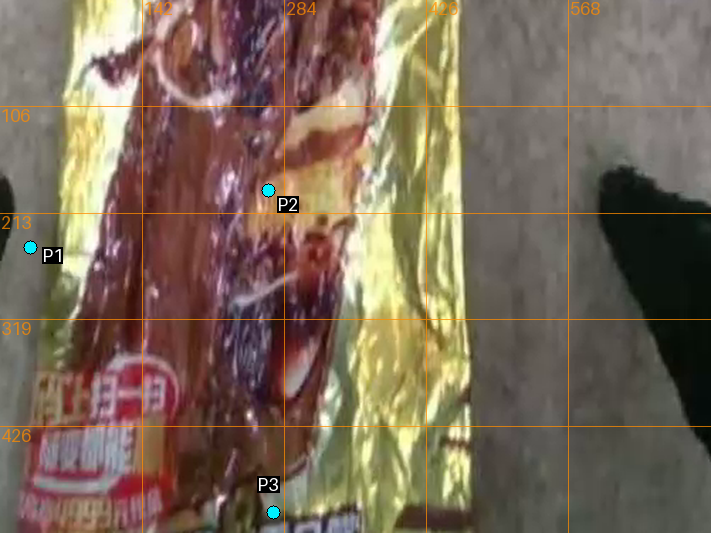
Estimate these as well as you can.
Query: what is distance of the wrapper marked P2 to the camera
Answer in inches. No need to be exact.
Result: 4 in
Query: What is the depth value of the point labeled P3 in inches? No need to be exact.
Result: 4 in
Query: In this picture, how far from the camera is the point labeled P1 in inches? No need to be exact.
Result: 5 in
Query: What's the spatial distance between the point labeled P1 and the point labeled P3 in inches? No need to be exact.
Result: 2 in
